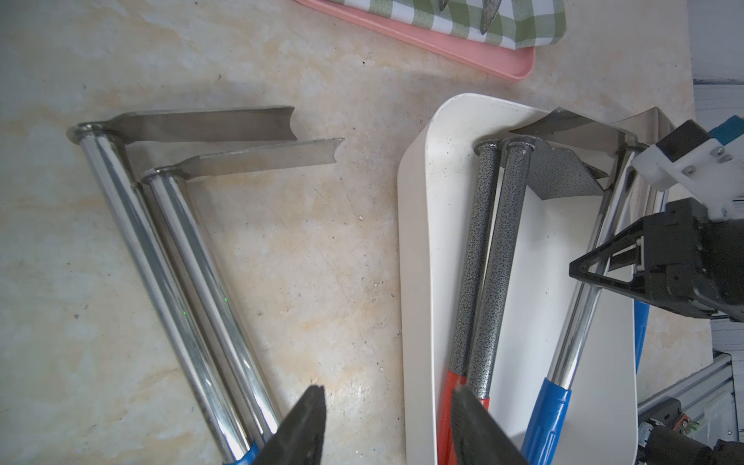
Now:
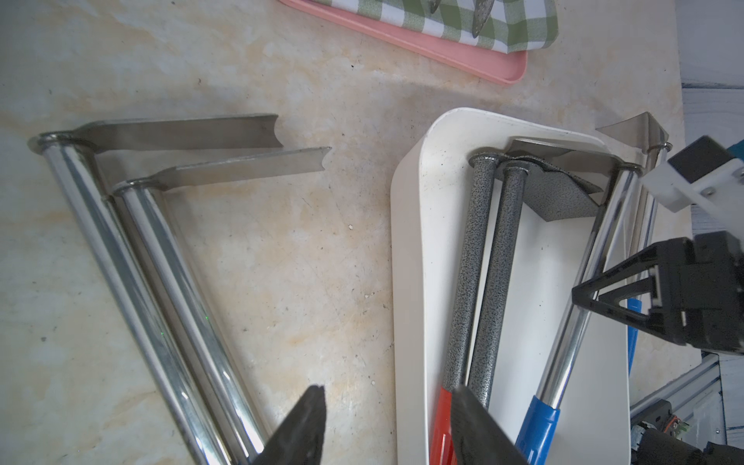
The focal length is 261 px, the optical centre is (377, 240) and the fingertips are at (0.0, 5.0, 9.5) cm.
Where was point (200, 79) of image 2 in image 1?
[220, 75]
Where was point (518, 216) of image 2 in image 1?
[522, 195]
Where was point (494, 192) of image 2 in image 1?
[500, 180]
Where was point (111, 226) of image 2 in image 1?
[138, 212]
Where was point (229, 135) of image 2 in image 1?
[246, 128]
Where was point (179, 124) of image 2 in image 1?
[202, 116]
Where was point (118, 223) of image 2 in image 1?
[146, 208]
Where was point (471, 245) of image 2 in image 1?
[476, 231]
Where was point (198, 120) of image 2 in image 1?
[220, 112]
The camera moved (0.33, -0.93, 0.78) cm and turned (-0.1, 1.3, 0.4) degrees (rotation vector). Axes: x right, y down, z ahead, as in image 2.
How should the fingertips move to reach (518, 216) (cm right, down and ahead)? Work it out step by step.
Same point in image 1: (522, 195)
Lens distortion: small, but non-square pixels can throw off triangulation
Estimated depth ≈ 24.5 cm
Right of the camera = (x - centre x) · depth / focal length = (518 - 377) · 24.5 / 261 = 13.2 cm
Down from the camera = (y - centre y) · depth / focal length = (216 - 240) · 24.5 / 261 = -2.3 cm
From the fingertips = (right, down, depth) - fingertips = (13.2, -2.3, 24.5) - (0.0, 5.0, 9.5) = (13.2, -7.3, 15.0) cm
Between the fingers? no
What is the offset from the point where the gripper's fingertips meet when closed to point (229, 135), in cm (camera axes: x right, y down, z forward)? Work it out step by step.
Same point in image 1: (246, 128)
Lens distortion: small
Without the rotation = (246, 128) rotated by (0.1, -1.3, -0.4) degrees = (238, 127)
Parallax in x = 238 - 229 = 9 px, too small to triangulate
Estimated depth ≈ 19.3 cm
Right of the camera ≈ -11.0 cm
Down from the camera ≈ -7.3 cm
From the fingertips = (right, down, depth) - fingertips = (-11.0, -7.3, 19.3) - (0.0, 5.0, 9.5) = (-11.0, -12.3, 9.8) cm
Between the fingers? no
